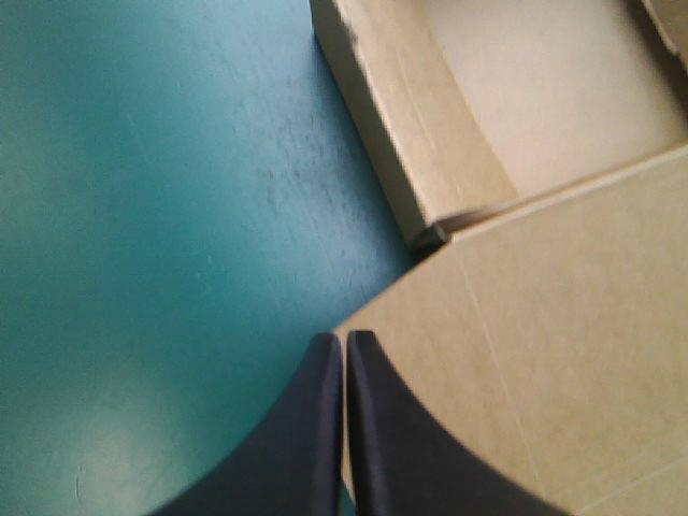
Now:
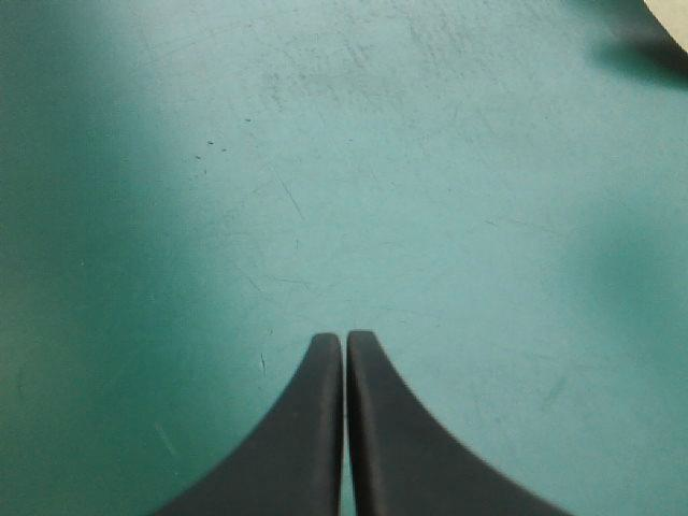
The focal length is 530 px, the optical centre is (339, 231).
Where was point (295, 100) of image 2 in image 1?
[290, 212]
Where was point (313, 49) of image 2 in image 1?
[307, 144]
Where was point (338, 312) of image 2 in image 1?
hidden
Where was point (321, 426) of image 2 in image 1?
on the gripper
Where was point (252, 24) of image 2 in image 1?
[244, 107]
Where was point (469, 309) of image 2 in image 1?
hidden
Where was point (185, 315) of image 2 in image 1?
[203, 450]
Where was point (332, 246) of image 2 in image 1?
hidden
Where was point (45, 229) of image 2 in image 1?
[75, 366]
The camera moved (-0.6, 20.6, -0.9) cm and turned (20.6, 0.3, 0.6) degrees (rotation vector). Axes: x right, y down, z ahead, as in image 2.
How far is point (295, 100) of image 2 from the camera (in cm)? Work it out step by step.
Match in image 1: (290, 212)
Lens distortion: small
Without the rotation = (290, 212) rotated by (-20.6, -0.3, -0.6) degrees = (285, 409)
Shift in y = 409 - 100 = 309 px
Pixels from centre = 409 - 231 = 178 px
Depth = (focal length * move down - pixels from centre * move ahead) / shift = (530 * 20.6 - 178 * (-0.9)) / 309 = (10918 - (-160.2)) / 309 = 11078.2 / 309 = 35.9 cm
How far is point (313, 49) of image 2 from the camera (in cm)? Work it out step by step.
Match in image 1: (307, 144)
Lens distortion: small
Without the rotation = (307, 144) rotated by (-20.6, -0.3, -0.6) degrees = (304, 337)
Shift in y = 337 - 49 = 288 px
Pixels from centre = 337 - 231 = 106 px
Depth = (focal length * move down - pixels from centre * move ahead) / shift = (530 * 20.6 - 106 * (-0.9)) / 288 = (10918 - (-95.4)) / 288 = 11013.4 / 288 = 38.2 cm
